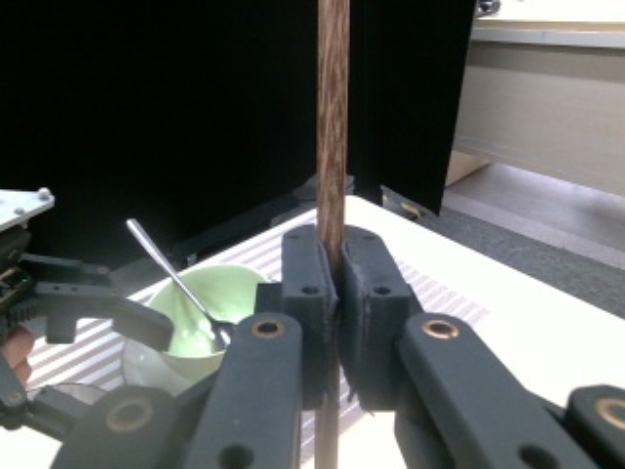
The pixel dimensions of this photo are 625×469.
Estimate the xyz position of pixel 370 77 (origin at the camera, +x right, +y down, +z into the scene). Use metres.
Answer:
(0.203, -0.558, 1.512)

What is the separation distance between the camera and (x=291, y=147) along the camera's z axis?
68.76 inches

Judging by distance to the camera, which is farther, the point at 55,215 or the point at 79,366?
the point at 55,215

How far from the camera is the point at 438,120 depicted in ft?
4.59

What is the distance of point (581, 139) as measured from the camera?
140.1cm

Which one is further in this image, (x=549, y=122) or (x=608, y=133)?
(x=549, y=122)

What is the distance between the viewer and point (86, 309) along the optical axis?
0.25 m

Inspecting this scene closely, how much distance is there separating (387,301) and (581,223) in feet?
6.25

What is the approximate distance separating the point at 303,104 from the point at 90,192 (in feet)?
2.87

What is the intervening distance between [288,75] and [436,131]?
1.937 feet

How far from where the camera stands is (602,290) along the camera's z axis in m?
1.39

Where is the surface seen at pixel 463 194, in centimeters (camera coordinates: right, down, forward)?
(68.3, -18.2, 195.8)

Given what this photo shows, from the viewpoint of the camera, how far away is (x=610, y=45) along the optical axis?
1221 mm

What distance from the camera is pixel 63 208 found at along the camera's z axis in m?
1.23

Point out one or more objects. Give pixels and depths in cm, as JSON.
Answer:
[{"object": "metal spoon", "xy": [174, 280], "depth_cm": 41.2}]

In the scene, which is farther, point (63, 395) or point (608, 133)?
point (608, 133)

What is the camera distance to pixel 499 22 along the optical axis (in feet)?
4.83

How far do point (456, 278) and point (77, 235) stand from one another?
3.940ft
